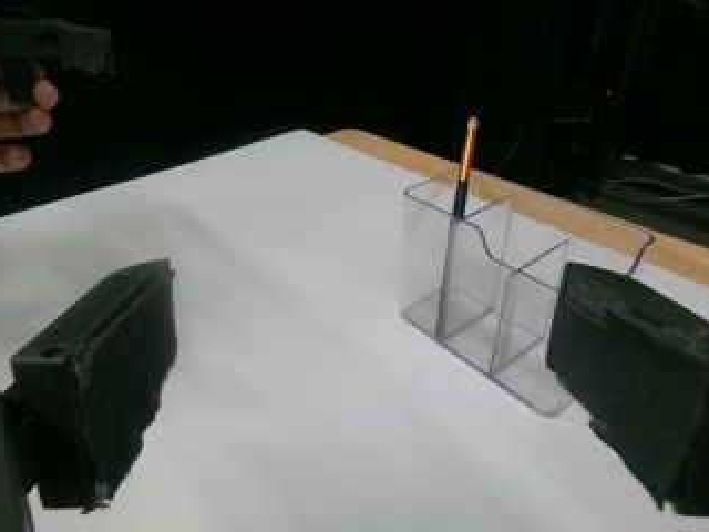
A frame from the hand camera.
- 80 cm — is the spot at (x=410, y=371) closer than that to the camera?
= yep
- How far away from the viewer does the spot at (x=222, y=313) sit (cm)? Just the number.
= 37.1
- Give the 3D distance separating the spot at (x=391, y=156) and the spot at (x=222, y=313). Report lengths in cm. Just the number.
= 37.8
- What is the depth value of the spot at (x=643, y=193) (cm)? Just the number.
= 188.2
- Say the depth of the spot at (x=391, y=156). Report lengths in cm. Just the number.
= 66.2
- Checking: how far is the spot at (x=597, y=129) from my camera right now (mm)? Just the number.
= 1822
